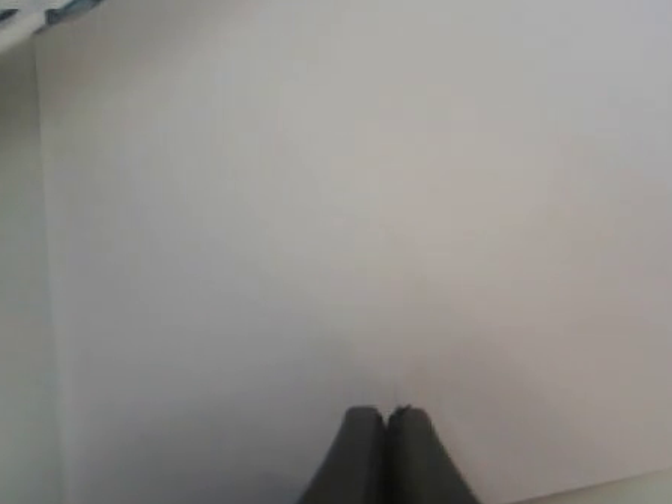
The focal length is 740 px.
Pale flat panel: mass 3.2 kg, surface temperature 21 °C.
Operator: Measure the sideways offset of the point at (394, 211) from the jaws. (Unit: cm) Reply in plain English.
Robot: 0.2 centimeters right, approximately.
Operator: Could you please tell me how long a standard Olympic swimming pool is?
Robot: 50 metres
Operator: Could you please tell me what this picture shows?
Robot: It shows a close view of a plain, pale flat surface, with the dark tips of a gripper at the bottom edge.
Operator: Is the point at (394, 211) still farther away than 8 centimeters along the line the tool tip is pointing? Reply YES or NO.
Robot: NO
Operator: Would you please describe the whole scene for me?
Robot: A plain, pale surface with soft shading fills most of the view, with visible edges along its left side and at the lower right. Two dark, tapered gripper fingers are close together at the bottom, and part of a whitish object with dark bluish patches shows in the top left corner.
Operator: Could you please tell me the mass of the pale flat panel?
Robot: 3.2 kg
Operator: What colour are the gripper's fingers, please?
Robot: The gripper's fingers are dark grey to black.
